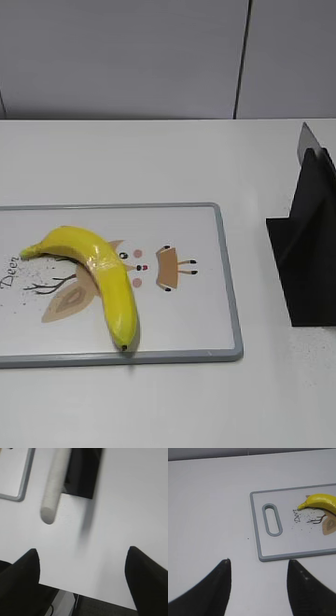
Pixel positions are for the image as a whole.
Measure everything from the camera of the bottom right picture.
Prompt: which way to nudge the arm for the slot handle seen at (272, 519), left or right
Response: right

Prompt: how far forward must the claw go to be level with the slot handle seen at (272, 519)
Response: 30.1 cm

